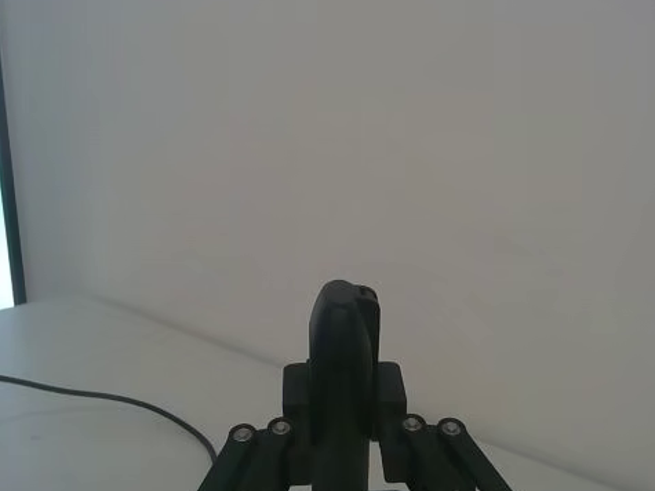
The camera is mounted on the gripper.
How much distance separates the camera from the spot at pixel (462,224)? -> The depth is 47.8 centimeters.
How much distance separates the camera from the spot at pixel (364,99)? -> The depth is 50.8 centimeters.
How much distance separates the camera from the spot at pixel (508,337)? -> The depth is 47.4 centimeters.
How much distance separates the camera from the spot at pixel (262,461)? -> The depth is 13.6 centimeters.
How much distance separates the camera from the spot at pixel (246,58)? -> The depth is 57.9 centimeters.
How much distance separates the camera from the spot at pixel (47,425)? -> The depth is 50.1 centimeters.
